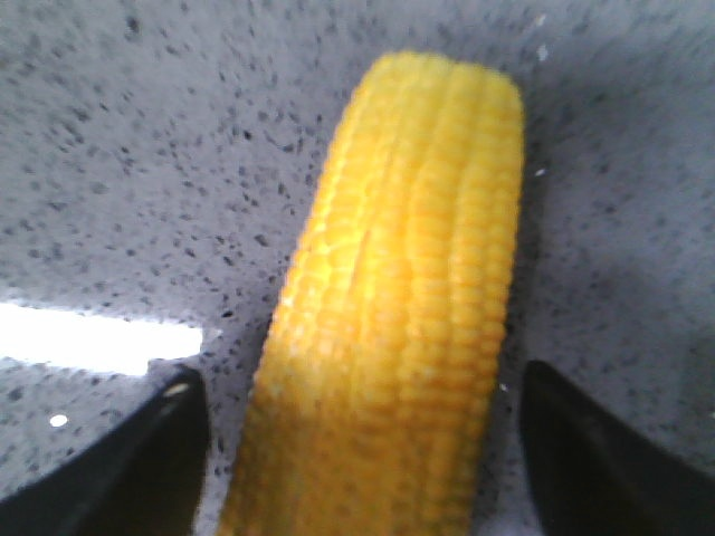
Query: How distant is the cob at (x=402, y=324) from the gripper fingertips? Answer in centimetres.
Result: 2.8
